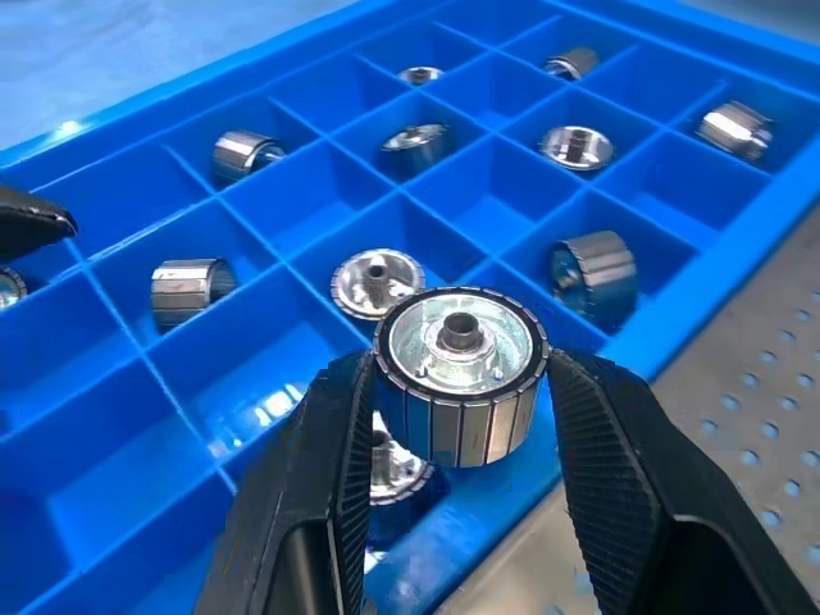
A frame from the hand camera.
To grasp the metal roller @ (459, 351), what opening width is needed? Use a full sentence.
A grasp on the metal roller @ (459, 351) requires a jaw opening of about 0.031 m.
